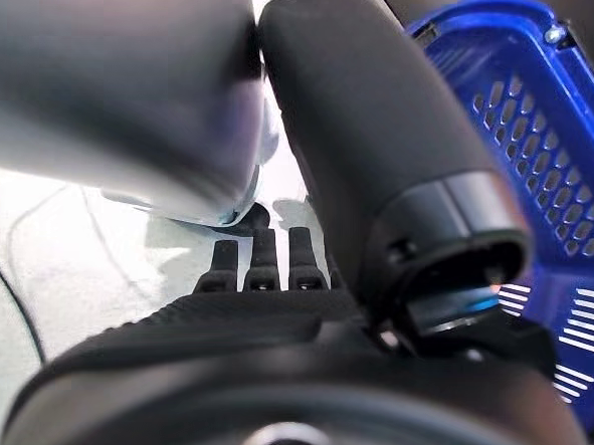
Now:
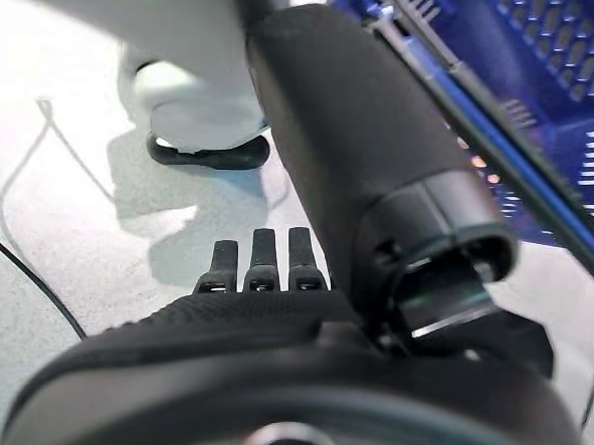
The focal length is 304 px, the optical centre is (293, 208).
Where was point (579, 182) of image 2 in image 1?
[554, 340]
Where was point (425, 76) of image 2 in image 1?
hidden
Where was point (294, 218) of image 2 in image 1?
hidden
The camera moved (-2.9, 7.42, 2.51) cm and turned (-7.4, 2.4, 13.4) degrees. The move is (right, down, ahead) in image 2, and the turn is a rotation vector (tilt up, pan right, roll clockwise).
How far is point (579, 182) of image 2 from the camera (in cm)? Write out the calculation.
In image 1: (554, 340)
Lens distortion: small
Corrected for the turn = (554, 340) rotated by (7.4, -2.4, -13.4) degrees = (542, 235)
Shift in y = 235 - 182 = 53 px
Pixels from centre = 235 - 208 = 27 px
Depth = (focal length * move down - pixels from centre * move ahead) / shift = (304 * 7.42 - 27 * 2.51) / 53 = (2255.68 - 67.77) / 53 = 2187.91 / 53 = 41.3 cm
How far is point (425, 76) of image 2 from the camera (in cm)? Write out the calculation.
In image 1: hidden, so can't triangulate
Depth ~ 23.3 cm
